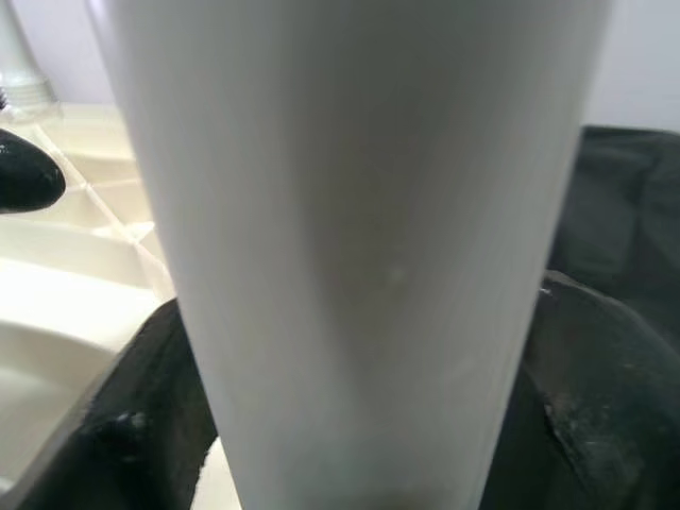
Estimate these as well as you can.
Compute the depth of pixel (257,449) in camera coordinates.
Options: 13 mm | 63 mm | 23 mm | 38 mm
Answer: 63 mm
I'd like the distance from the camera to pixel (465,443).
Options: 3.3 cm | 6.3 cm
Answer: 6.3 cm
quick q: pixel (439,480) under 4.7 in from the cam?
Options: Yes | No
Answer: Yes
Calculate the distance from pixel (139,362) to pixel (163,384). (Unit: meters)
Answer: 0.005 m
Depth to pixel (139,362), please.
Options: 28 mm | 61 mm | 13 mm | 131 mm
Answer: 61 mm
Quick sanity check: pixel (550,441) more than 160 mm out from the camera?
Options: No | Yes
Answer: No
